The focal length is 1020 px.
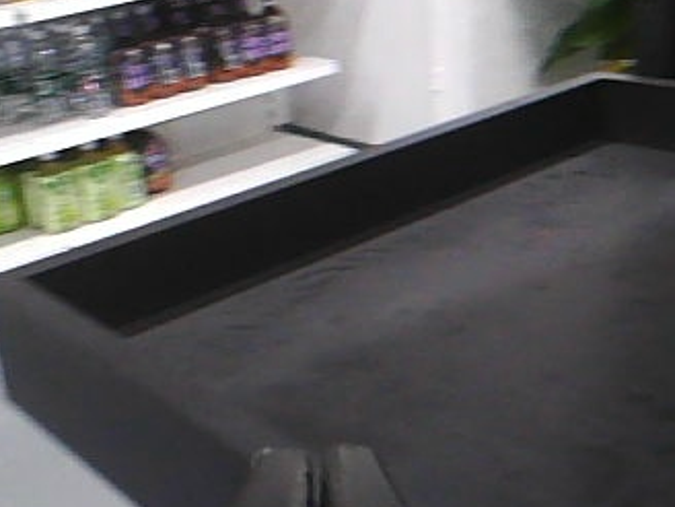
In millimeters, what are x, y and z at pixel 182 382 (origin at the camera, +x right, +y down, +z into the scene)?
(-87, 72, 563)

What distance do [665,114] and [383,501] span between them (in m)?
1.052

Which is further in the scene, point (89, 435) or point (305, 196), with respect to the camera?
point (305, 196)

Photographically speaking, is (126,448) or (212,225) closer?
(126,448)

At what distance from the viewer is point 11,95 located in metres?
2.626

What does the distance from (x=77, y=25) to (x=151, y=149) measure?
37.4cm

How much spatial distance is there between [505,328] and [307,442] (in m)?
0.194

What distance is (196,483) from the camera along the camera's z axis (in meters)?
0.537

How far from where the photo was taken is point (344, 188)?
0.922 m

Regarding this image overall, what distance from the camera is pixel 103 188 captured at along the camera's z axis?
2.622 metres

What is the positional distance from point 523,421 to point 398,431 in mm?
77

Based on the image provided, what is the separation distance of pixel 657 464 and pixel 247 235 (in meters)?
0.401

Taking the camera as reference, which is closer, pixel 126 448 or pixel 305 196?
pixel 126 448

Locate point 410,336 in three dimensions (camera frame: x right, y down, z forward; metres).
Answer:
(0.053, 0.061, 0.743)

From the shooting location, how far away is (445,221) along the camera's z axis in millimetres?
958

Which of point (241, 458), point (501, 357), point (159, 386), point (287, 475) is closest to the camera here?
point (287, 475)

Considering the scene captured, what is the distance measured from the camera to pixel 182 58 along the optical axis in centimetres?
272.5

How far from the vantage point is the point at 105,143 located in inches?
105.77

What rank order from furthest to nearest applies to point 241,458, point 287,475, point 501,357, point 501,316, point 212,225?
point 212,225 > point 501,316 > point 501,357 > point 241,458 > point 287,475

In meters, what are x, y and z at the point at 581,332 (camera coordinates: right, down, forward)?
(0.173, 0.057, 0.730)

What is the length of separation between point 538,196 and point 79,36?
1.874m

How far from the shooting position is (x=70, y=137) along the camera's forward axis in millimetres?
2511

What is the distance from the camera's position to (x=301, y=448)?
608 millimetres
